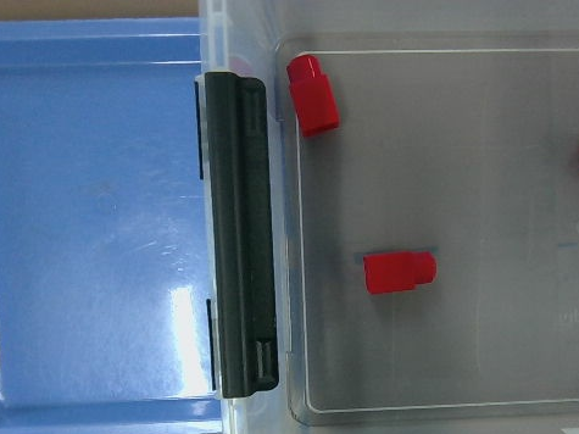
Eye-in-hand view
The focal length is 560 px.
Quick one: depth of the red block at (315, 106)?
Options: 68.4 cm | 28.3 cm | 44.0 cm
44.0 cm
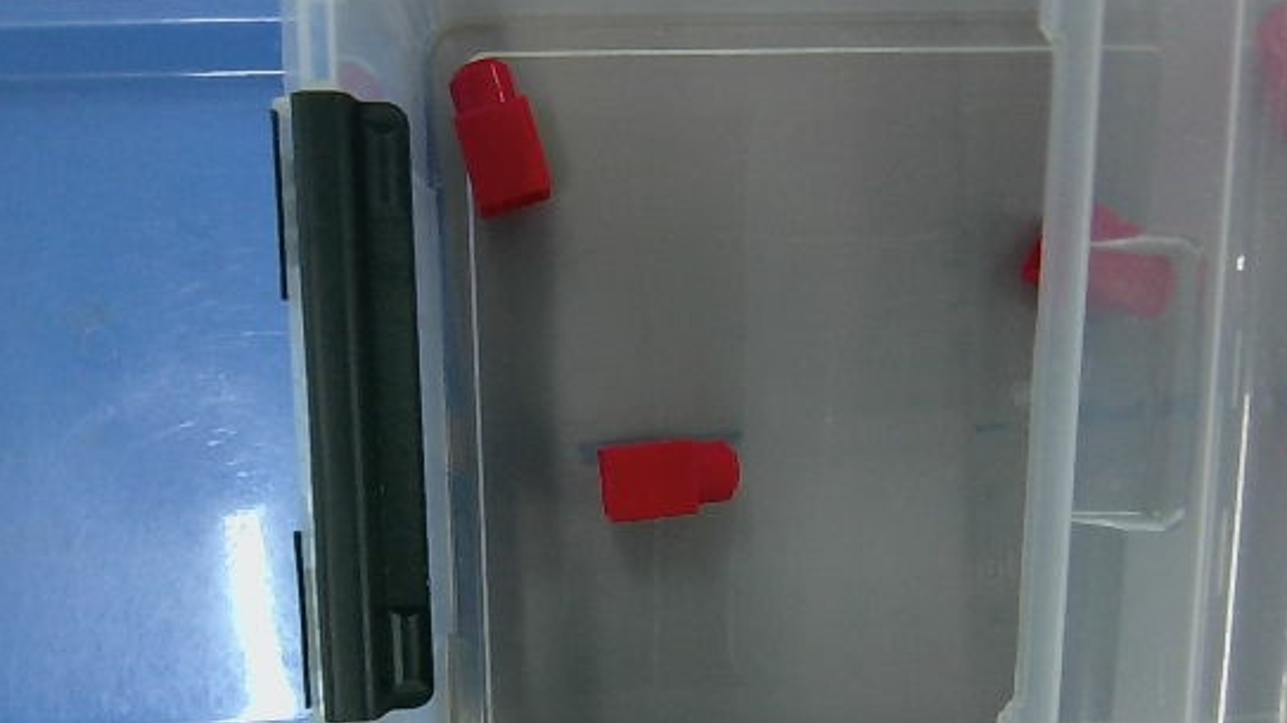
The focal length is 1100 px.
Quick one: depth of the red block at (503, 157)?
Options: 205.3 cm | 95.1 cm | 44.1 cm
44.1 cm
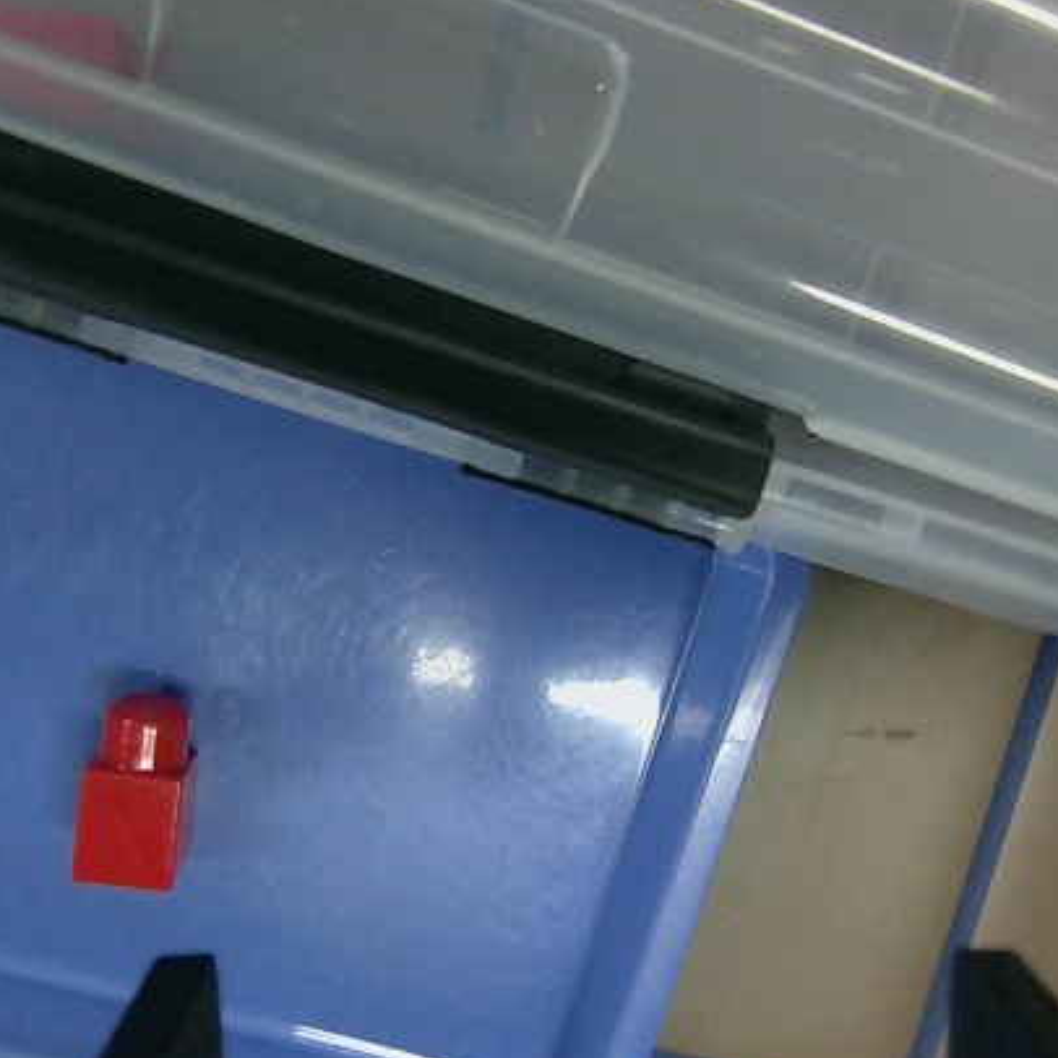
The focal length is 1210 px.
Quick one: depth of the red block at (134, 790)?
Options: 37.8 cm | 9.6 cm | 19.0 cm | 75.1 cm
37.8 cm
